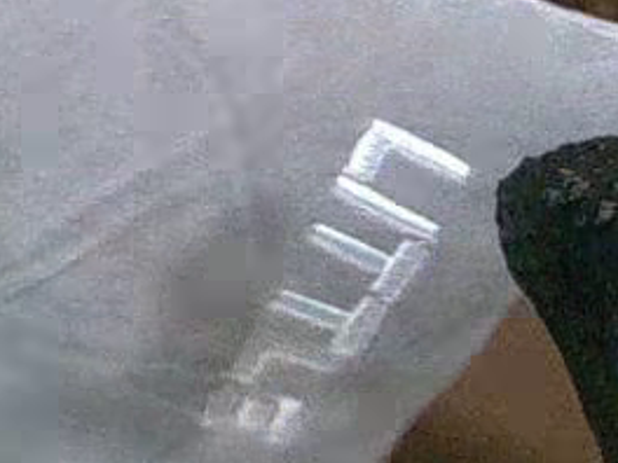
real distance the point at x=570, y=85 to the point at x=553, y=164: 12 cm.
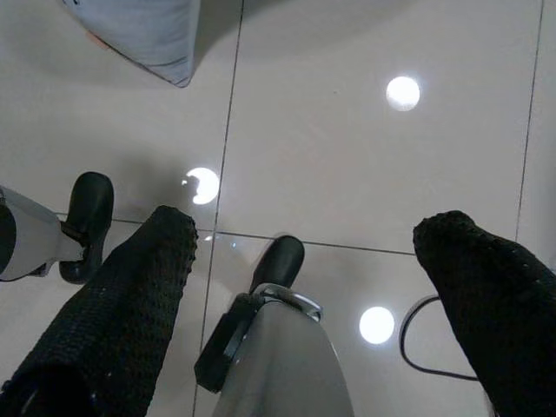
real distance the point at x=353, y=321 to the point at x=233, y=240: 26 cm.
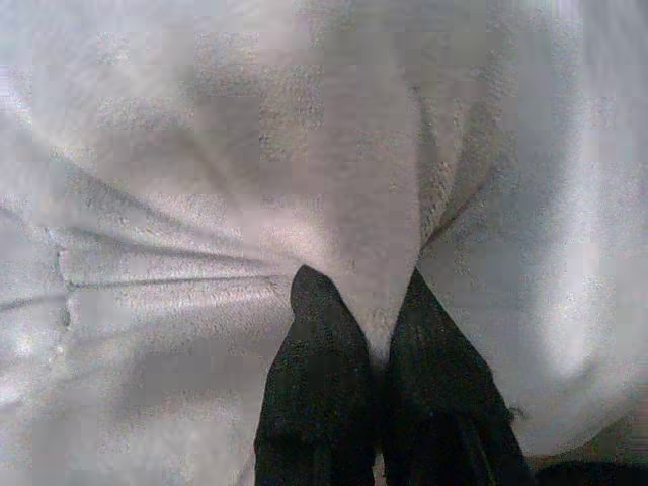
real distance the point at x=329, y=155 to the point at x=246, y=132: 2 cm.
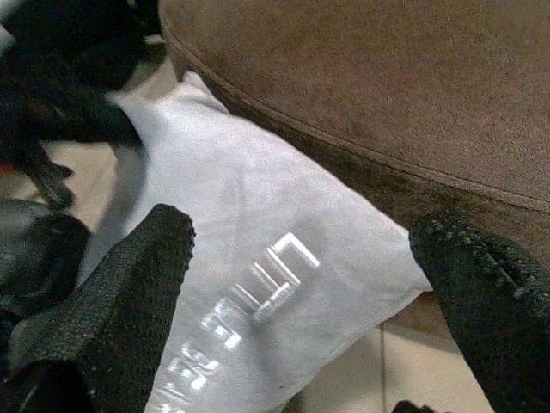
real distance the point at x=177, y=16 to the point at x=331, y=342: 32 cm.
